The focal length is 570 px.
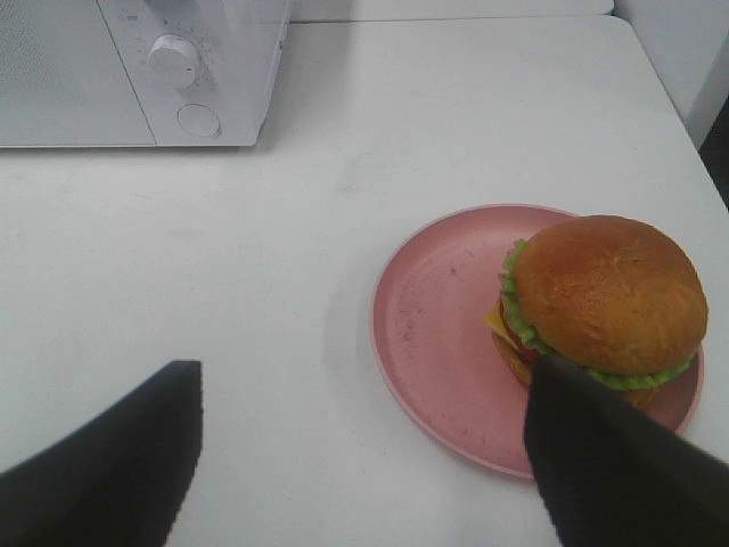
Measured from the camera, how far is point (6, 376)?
40.0 cm

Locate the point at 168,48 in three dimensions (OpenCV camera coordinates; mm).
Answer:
(-149, -154, 436)

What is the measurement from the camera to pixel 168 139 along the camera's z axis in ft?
1.722

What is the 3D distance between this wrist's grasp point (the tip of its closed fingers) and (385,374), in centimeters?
24.3

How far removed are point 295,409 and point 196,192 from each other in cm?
23.5

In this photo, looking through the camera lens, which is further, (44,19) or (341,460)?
(44,19)

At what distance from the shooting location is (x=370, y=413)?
0.369m

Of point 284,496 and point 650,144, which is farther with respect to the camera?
point 650,144

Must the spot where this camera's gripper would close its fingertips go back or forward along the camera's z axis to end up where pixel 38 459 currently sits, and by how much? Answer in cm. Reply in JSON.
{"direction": "back", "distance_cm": 4.1}

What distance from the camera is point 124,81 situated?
1.570ft

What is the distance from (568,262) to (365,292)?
6.63 inches

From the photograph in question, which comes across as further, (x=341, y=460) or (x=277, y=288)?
(x=277, y=288)

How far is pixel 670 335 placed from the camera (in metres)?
0.280

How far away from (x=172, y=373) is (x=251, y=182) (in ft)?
1.396

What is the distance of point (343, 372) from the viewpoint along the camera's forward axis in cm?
38.8

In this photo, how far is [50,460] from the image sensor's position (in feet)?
0.257

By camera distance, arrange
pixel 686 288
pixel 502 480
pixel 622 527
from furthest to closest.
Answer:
pixel 502 480
pixel 686 288
pixel 622 527

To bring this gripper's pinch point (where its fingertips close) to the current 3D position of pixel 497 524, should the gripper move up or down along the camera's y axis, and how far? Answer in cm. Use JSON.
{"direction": "down", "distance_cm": 12.2}

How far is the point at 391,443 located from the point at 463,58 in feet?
1.463

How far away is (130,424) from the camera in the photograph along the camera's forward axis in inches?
3.47

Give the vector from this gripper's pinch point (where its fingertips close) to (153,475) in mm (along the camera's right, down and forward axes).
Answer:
(-35, 6, -26)

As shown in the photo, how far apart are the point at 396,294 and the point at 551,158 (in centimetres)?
21.7

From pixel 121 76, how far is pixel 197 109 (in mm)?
64

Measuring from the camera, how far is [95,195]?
0.515 m

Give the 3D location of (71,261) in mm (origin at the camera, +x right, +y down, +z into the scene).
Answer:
(-238, 9, 465)

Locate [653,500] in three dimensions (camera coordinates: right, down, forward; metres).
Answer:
(0.038, 0.033, 0.075)

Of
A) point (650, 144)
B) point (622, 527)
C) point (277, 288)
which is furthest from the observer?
point (650, 144)
